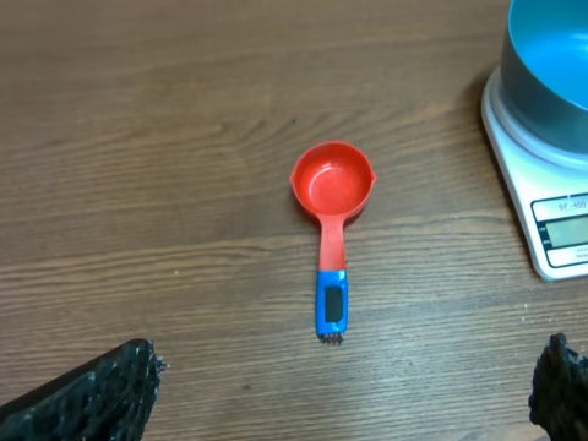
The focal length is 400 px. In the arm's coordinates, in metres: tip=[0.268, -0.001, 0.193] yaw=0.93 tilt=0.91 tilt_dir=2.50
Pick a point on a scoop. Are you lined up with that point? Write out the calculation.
Scoop: pixel (332, 178)
Spot straight below the gripper: (347, 398)
Error right in the image ≈ -0.015 m
Error up in the image ≈ 0.171 m
Image right, in the arm's axes = (cos(yaw), sin(yaw)) = (cos(0.93), sin(0.93)) = (0.598, 0.802)
Image up, in the arm's axes = (-sin(yaw), cos(yaw)) = (-0.802, 0.598)
Move = error right × image right + error up × image up = -0.015 × (0.598, 0.802) + 0.171 × (-0.802, 0.598) = (-0.146, 0.090) m
New position = tip + move = (0.268, -0.001) + (-0.146, 0.090) = (0.122, 0.089) m
Length of the move = √((-0.146)² + 0.090²) = 0.172 m
Lined up (within 0.02 m)? 0.172 ≥ 0.02, so no
